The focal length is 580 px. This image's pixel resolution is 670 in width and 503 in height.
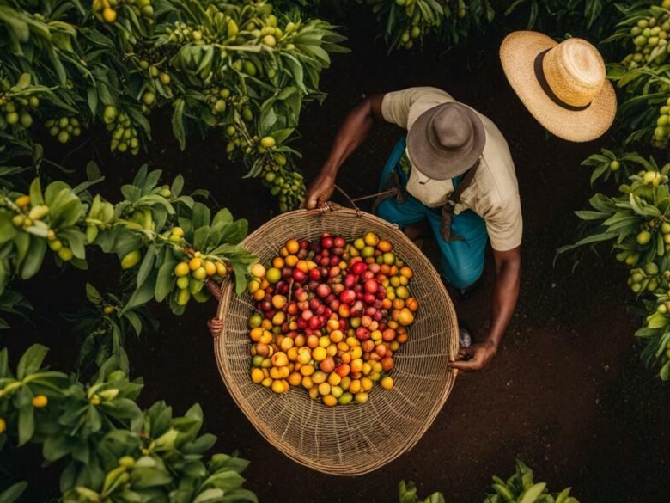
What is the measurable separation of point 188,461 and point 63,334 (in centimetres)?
225

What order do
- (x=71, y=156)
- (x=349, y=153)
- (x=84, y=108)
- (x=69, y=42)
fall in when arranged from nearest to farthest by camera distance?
(x=69, y=42), (x=84, y=108), (x=349, y=153), (x=71, y=156)

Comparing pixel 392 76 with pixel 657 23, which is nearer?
pixel 657 23

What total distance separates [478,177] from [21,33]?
2130mm

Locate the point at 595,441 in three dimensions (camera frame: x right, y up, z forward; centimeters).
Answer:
(193, -141, 426)

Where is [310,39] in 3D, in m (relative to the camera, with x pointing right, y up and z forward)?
(-0.12, 1.01, 2.74)

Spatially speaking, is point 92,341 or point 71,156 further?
point 71,156

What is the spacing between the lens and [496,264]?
3402mm

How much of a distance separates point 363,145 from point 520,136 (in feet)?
3.99

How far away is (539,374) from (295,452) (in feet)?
6.69

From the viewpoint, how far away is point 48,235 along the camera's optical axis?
2054 millimetres

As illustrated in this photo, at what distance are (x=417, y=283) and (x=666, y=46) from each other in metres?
1.86

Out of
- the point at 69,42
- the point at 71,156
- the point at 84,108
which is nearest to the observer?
the point at 69,42

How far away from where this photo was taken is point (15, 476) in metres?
3.46

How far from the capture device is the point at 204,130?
10.4 ft

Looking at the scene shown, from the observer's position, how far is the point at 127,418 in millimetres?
2298

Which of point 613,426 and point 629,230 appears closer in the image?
point 629,230

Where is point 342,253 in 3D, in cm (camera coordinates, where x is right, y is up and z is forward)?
(5, -1, 365)

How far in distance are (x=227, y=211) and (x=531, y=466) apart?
302 cm

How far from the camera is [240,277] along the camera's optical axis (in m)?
2.70

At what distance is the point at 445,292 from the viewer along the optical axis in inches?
136

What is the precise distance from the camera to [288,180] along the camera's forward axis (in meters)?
3.43

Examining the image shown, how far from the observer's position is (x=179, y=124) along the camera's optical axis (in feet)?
9.42
